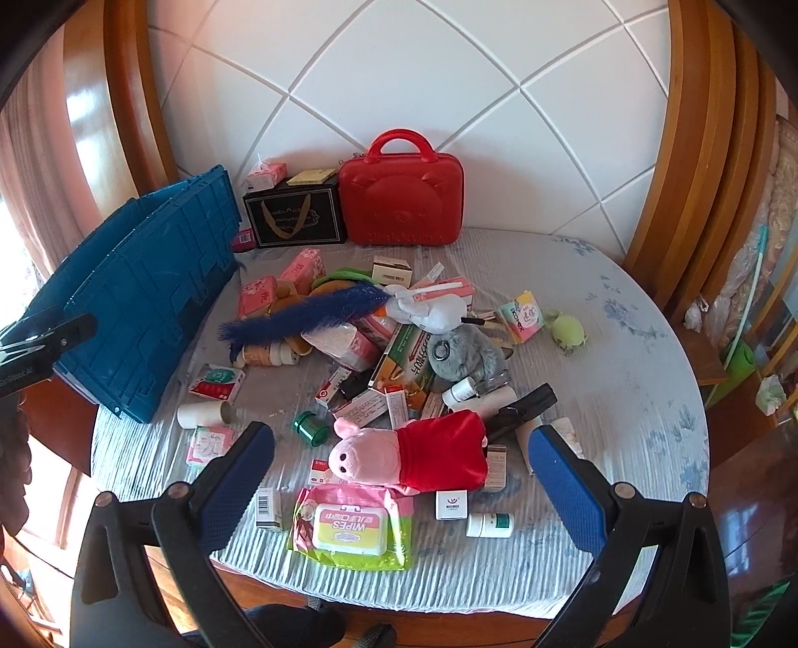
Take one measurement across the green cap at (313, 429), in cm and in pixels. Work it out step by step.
True span ≈ 5.8 cm
Edges: (298, 414), (326, 441)
Span in pixels = √((326 - 298)² + (441 - 414)²) = 39 px
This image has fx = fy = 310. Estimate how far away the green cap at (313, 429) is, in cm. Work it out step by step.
Distance from the camera = focal length × true span / span in pixels = 310 × 5.8 / 39 = 46.1 cm
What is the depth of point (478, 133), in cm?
65.7
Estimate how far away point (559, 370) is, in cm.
51.0
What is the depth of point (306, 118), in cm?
65.3
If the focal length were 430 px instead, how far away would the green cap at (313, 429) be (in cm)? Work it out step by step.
Distance from the camera = focal length × true span / span in pixels = 430 × 5.8 / 39 = 63.9 cm
